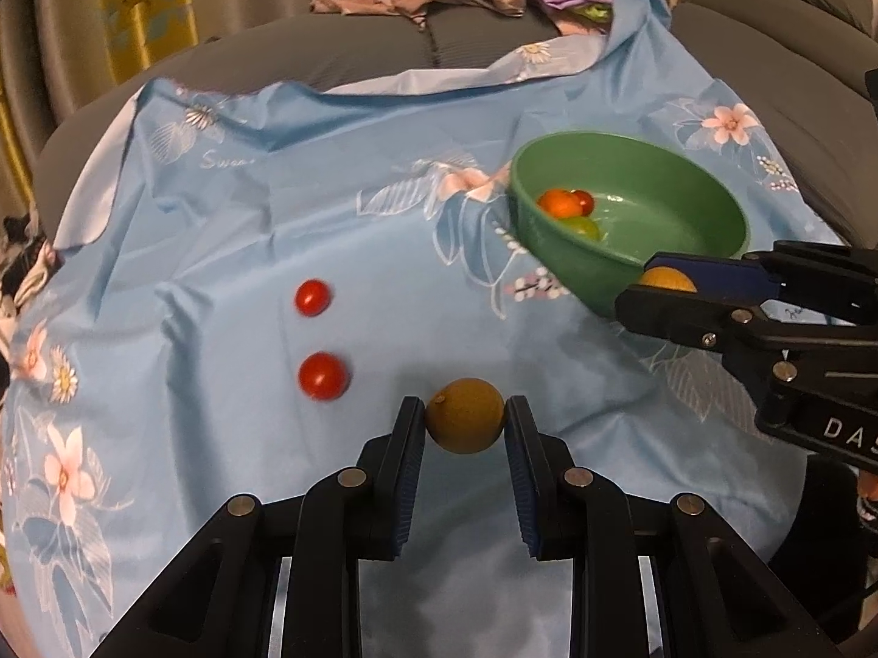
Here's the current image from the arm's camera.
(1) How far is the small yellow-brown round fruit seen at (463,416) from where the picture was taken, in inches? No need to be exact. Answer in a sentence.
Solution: Seen from the camera, the small yellow-brown round fruit seen at (463,416) lies at a depth of 4 inches.
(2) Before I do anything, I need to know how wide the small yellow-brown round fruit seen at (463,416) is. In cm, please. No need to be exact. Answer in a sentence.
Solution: In reality, the small yellow-brown round fruit seen at (463,416) is 2 centimetres wide.
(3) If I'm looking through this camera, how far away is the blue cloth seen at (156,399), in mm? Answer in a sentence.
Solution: From the lens, the blue cloth seen at (156,399) is about 188 millimetres away.
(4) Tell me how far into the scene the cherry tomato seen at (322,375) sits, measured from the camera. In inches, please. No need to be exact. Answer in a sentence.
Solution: Seen from the camera, the cherry tomato seen at (322,375) lies at a depth of 8 inches.
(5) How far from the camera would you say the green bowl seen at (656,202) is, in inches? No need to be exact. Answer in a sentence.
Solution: In camera coordinates, the green bowl seen at (656,202) has a depth of 13 inches.
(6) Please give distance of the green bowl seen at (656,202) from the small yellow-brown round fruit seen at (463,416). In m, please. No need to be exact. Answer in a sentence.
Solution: The real-world distance between the green bowl seen at (656,202) and the small yellow-brown round fruit seen at (463,416) is approximately 0.34 metres.
